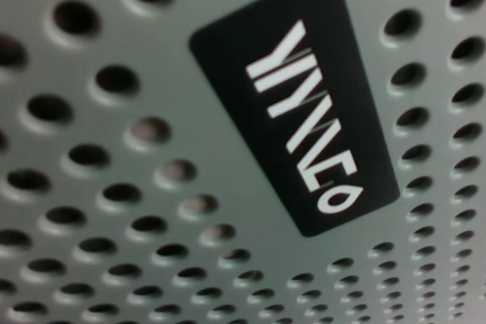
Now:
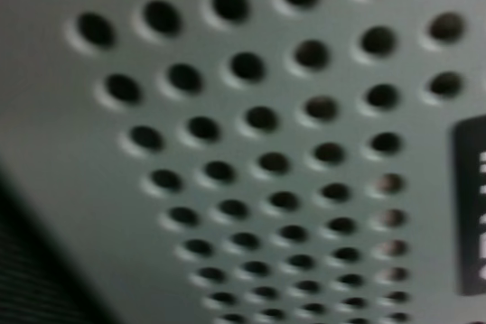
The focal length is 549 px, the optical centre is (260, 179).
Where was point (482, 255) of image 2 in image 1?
[309, 188]
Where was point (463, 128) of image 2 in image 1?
[203, 40]
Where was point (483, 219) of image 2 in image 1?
[290, 148]
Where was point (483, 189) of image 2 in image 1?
[272, 111]
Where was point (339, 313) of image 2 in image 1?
[179, 289]
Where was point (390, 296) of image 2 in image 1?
[232, 256]
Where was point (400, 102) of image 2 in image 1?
[101, 20]
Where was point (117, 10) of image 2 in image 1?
out of view
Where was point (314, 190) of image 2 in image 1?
[57, 158]
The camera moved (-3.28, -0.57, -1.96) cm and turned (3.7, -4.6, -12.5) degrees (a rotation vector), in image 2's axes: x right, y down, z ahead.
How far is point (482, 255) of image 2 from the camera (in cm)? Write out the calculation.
Same point in image 1: (309, 188)
Lens distortion: small
Without the rotation = (309, 188) rotated by (-3.7, 4.6, 12.5) degrees = (347, 239)
Disparity in x = 347 − 482 = -135 px
Pixels from centre = 347 − 260 = 87 px
Depth = (focal length × move right − pixels from centre × move ahead) ÷ disparity = (549 × (-3.28) − 87 × (-1.96)) ÷ (-135) = (-1800.72 − (-170.52)) ÷ (-135) = -1630.2 ÷ (-135) = 12.1 cm
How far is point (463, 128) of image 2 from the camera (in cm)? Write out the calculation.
Same point in image 1: (203, 40)
Lens distortion: small
Without the rotation = (203, 40) rotated by (-3.7, 4.6, 12.5) degrees = (274, 73)
Disparity in x = 274 − 463 = -189 px
Pixels from centre = 274 − 260 = 14 px
Depth = (focal length × move right − pixels from centre × move ahead) ÷ disparity = (549 × (-3.28) − 14 × (-1.96)) ÷ (-189) = (-1800.72 − (-27.44)) ÷ (-189) = -1773.28 ÷ (-189) = 9.4 cm
